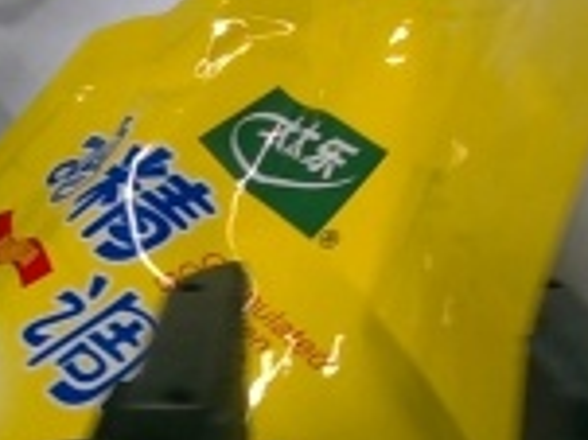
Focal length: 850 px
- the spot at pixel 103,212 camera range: 6 in
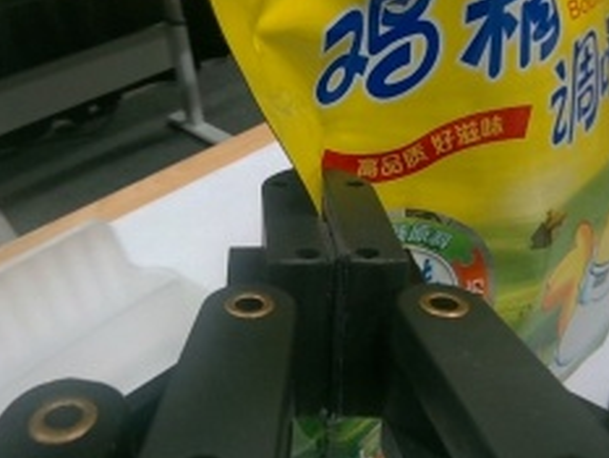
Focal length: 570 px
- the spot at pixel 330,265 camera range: 3 in
